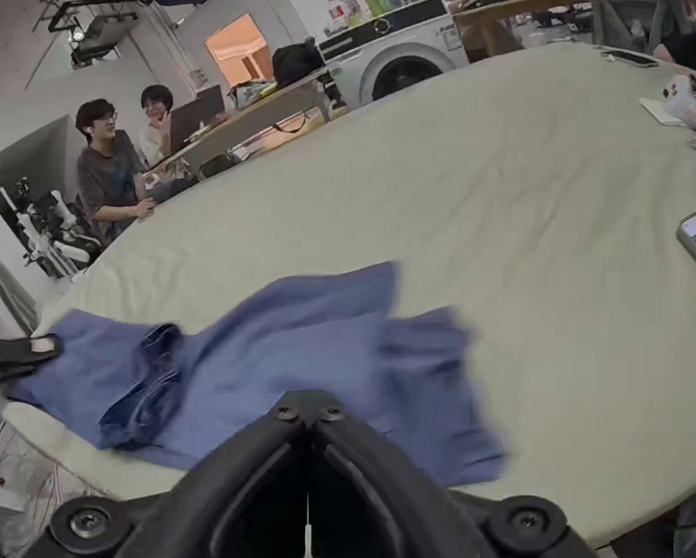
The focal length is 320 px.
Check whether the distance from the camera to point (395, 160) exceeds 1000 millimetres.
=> No.
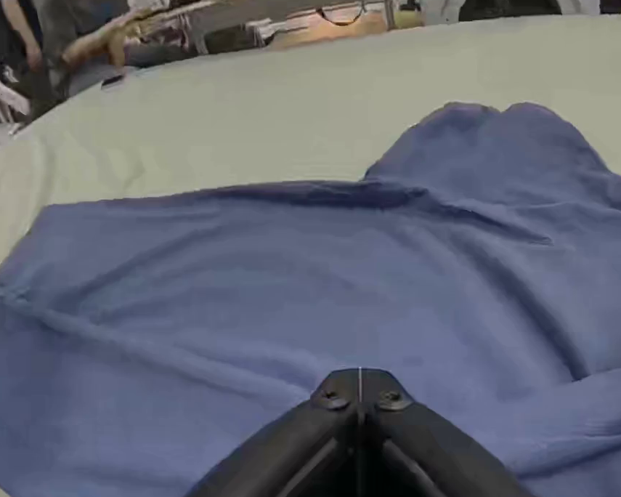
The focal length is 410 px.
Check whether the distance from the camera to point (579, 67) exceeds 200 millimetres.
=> Yes.
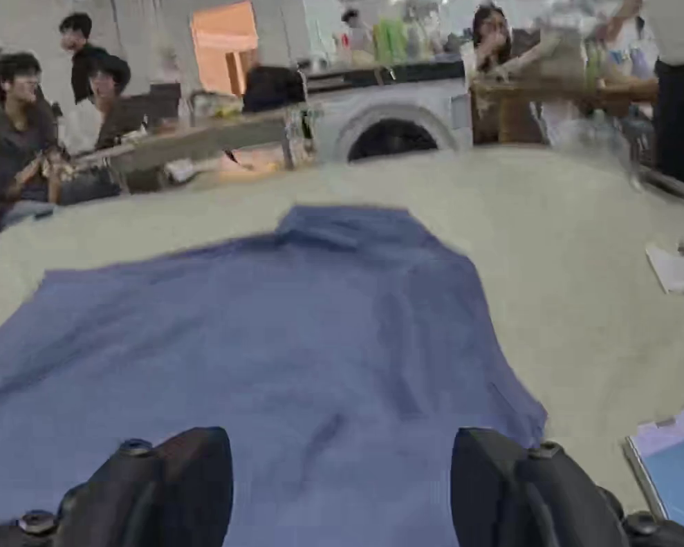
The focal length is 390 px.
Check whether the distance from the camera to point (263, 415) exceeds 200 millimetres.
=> Yes.
